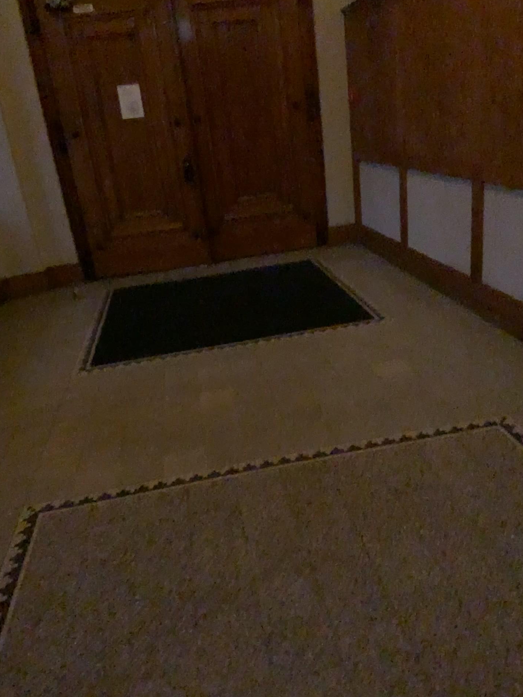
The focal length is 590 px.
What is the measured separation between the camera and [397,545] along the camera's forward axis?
80.4 inches

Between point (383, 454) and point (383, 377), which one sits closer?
point (383, 454)

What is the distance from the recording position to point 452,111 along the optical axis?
387 centimetres

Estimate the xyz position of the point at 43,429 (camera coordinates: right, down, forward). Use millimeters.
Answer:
(-1171, 435, 3173)

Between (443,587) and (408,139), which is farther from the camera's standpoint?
(408,139)

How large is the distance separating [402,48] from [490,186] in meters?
1.59

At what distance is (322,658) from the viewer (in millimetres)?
1665

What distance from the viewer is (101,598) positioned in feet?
6.47

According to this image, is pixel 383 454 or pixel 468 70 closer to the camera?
pixel 383 454

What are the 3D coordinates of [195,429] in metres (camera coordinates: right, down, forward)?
(-0.33, 0.41, 2.98)

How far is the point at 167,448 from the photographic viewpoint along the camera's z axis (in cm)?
283

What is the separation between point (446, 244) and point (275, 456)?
2.45 metres

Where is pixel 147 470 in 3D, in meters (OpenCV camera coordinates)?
(-0.51, 0.55, 2.67)

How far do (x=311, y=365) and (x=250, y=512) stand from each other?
135 cm

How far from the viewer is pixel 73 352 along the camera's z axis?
4.23m

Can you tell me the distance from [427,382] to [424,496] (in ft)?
3.19

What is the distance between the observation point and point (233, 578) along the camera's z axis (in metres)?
1.99

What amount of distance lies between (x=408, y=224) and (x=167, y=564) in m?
3.69

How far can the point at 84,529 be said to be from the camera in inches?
91.8

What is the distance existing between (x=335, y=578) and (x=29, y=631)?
3.24 ft

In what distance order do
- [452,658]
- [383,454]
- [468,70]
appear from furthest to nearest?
[468,70] → [383,454] → [452,658]

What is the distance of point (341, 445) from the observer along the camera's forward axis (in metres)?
2.66

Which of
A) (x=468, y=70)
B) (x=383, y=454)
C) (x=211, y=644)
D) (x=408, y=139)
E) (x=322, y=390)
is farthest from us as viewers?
(x=408, y=139)
